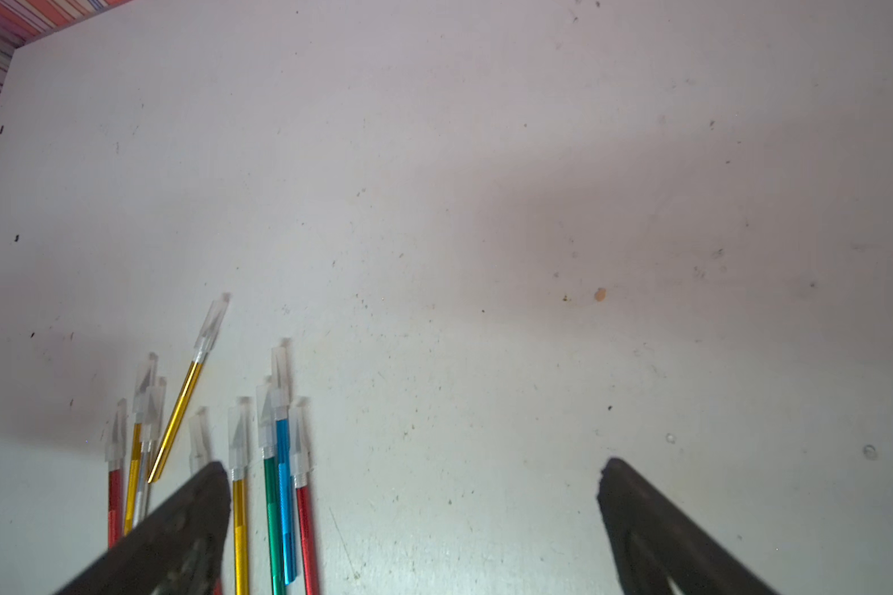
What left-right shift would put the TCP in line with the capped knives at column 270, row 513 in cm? 10.2 cm to the left
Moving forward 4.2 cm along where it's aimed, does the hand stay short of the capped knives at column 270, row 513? yes
